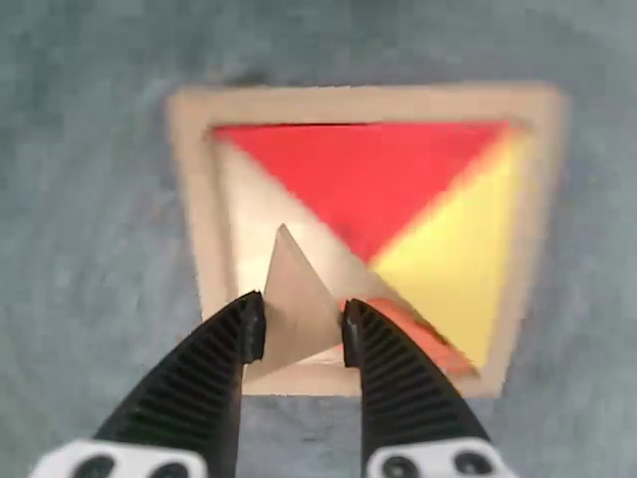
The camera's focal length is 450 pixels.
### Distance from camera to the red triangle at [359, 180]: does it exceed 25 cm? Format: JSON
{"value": false}

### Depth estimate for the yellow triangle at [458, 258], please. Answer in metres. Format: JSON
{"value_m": 0.161}

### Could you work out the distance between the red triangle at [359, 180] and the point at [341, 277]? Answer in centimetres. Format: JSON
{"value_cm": 3.9}

